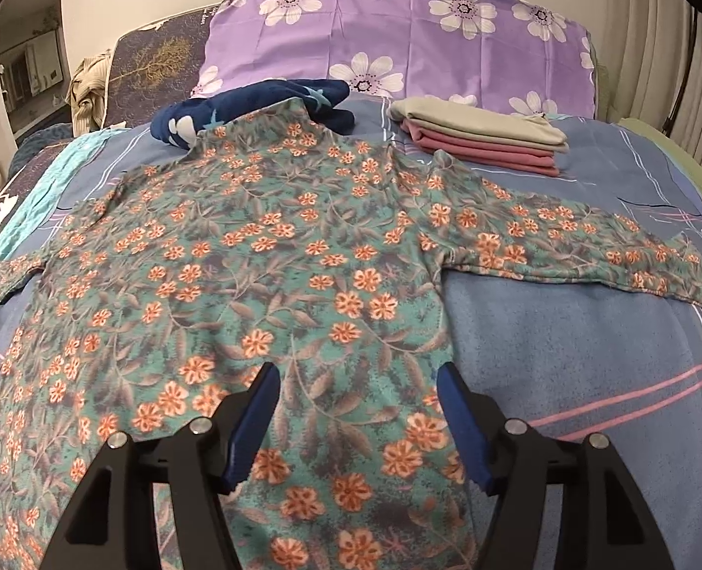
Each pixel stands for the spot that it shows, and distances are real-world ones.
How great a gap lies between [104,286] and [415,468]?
27.9 centimetres

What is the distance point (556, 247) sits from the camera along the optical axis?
199 mm

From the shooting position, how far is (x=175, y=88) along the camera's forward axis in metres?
0.809

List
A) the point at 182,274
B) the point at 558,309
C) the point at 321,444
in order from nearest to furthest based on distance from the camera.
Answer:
the point at 321,444 → the point at 558,309 → the point at 182,274

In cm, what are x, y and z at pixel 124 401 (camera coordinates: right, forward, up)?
(-13.5, 13.3, -6.9)

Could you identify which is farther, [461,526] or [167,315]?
[167,315]

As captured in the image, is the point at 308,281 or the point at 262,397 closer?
the point at 262,397

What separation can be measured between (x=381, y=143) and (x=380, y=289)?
20.3 cm

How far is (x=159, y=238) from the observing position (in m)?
0.251

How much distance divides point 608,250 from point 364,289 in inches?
8.45

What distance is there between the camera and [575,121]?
0.508m

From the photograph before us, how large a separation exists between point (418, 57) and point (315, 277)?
2.981 ft

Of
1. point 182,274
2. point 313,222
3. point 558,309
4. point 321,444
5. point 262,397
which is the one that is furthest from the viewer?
point 313,222

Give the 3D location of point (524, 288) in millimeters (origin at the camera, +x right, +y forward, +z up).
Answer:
(121, 187, -2)

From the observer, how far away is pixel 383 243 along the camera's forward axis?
0.755 ft

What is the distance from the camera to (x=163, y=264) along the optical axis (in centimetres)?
22.0

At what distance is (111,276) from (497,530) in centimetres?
31.2

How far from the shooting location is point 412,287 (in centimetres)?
19.0

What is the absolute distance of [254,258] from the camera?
0.227 m

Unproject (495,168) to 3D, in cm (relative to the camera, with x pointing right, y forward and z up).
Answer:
(16.7, 30.4, 13.5)

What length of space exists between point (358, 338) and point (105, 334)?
0.184 metres

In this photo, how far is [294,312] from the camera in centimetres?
18.6

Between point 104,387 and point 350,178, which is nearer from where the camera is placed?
point 104,387
